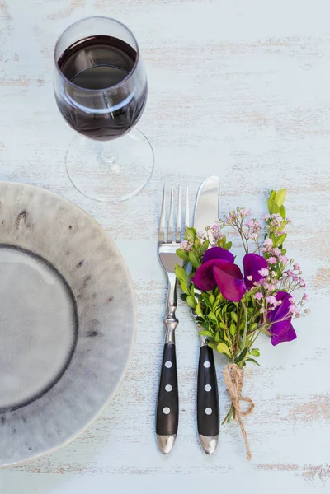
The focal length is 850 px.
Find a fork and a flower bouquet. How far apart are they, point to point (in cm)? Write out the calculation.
Fork: pixel (171, 323), depth ≈ 65.9 cm
Flower bouquet: pixel (242, 292), depth ≈ 62.2 cm
Offset across the image ≈ 5.9 cm
Depth offset = 65.9 - 62.2 = 3.7 cm
Straight-line distance = √(offset across the image² + depth offset²) = √(5.9² + 3.7²) = 7.0 cm
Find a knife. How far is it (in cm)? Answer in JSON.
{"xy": [206, 352], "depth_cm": 65.4}
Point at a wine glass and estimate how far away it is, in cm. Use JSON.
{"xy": [103, 108], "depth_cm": 59.5}
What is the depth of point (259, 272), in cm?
62.0
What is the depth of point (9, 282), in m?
0.666
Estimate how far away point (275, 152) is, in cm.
70.9
